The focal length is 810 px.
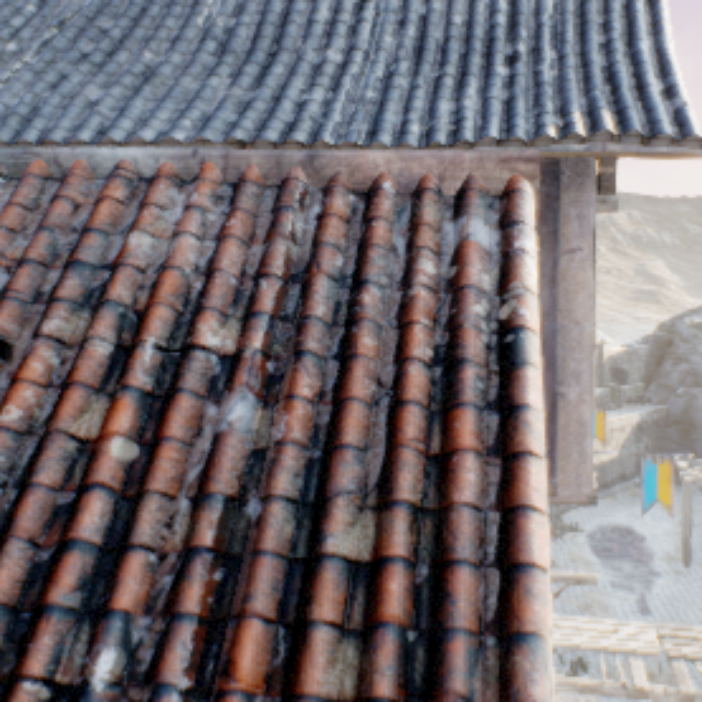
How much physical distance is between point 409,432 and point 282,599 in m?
0.69

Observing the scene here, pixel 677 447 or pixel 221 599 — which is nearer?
pixel 221 599

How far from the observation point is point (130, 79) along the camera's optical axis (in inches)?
306

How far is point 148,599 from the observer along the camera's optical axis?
2.81 metres

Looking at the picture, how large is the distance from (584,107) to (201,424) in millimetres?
5140

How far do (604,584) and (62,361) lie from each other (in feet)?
84.3

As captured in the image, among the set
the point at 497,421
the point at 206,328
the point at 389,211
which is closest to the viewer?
the point at 497,421

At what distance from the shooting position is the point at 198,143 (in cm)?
687

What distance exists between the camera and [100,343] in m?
3.36

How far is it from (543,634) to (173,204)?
2.48 meters

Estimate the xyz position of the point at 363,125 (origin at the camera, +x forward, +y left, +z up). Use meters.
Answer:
(6.92, -0.13, 2.01)

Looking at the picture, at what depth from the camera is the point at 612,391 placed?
42717 mm

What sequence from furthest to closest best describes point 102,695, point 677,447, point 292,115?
point 677,447
point 292,115
point 102,695

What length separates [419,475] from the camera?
290cm

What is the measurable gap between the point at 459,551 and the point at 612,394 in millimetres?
42304

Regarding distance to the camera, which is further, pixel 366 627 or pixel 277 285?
pixel 277 285

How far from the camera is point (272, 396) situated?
319 centimetres

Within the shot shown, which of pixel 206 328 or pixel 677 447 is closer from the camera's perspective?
pixel 206 328

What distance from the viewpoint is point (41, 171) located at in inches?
159

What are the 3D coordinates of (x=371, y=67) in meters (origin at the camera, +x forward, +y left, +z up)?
(7.56, -0.21, 2.78)

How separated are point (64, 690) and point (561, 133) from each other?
216 inches

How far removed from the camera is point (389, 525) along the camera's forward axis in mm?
2795

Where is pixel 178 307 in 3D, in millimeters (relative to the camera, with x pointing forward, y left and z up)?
(3475, 710, 206)
